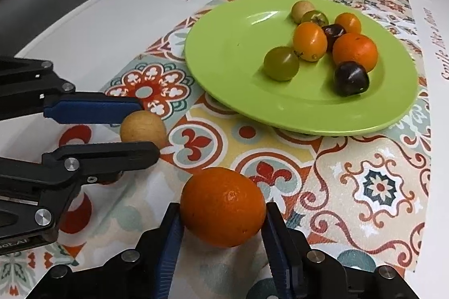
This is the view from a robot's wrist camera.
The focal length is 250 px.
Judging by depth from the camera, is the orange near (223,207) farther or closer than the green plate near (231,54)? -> Closer
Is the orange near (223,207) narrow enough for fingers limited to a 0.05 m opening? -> Yes
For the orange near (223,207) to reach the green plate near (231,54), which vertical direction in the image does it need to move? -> Up
